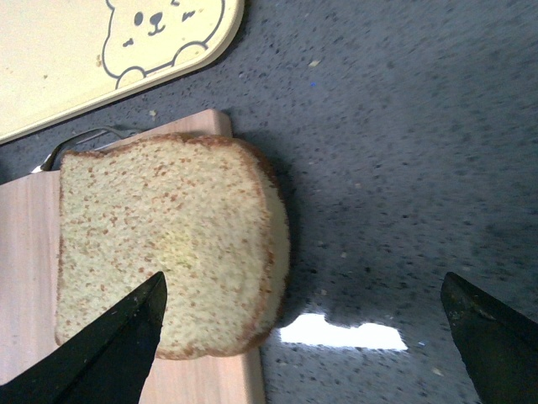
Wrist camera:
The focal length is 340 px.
If this photo were mirrored left to right, would the part of the yellow bear tray at (77, 55) end up on the left half?
No.
Because of the yellow bear tray at (77, 55), which side of the frame is the safe lane, right or left?
Right.
